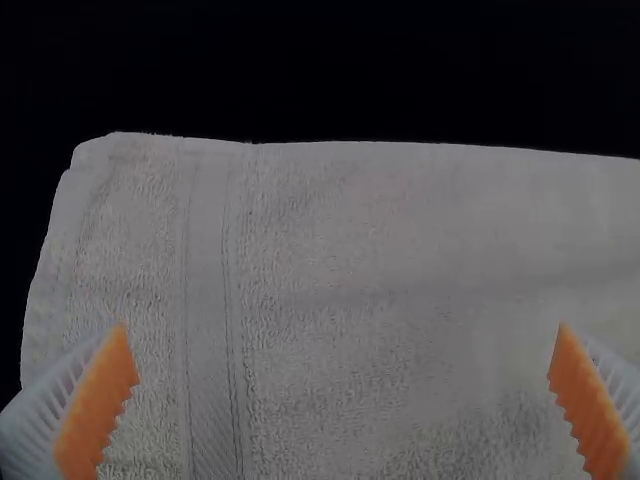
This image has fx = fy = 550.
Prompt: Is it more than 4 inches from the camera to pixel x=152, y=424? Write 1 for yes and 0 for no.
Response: 1

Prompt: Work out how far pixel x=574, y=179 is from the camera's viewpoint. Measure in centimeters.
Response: 28.1 centimeters

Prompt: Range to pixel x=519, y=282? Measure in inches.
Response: 9.3 inches

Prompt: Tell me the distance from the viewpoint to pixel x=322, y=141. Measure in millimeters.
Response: 255 millimeters

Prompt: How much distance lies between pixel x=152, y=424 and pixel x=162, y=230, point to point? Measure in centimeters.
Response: 8.0 centimeters

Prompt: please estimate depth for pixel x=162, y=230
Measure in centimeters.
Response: 21.3 centimeters

